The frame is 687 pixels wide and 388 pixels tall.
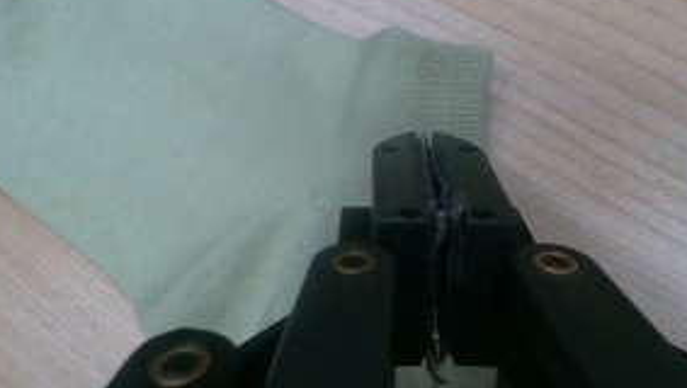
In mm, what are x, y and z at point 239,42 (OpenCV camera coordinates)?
(-27, -39, 135)

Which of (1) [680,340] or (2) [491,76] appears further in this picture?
(2) [491,76]

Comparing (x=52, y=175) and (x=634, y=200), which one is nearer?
(x=634, y=200)

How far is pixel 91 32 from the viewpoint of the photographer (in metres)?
0.143

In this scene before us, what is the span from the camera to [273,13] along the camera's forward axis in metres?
0.136

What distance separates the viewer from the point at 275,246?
106mm

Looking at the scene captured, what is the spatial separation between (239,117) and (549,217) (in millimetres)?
75

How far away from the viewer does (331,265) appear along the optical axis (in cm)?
7.2

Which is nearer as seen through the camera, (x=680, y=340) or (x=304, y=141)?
(x=680, y=340)

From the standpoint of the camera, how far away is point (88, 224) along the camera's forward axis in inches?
4.94

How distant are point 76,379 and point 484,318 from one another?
0.294ft

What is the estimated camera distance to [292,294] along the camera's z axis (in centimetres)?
9.6

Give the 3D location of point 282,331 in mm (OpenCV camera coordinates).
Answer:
(-7, 17, 67)

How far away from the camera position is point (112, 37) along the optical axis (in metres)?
0.142

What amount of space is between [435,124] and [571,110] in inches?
1.48

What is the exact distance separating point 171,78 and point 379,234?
84 millimetres

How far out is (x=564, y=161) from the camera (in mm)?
113

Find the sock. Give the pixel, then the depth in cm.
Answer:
(134,110), 13.3 cm
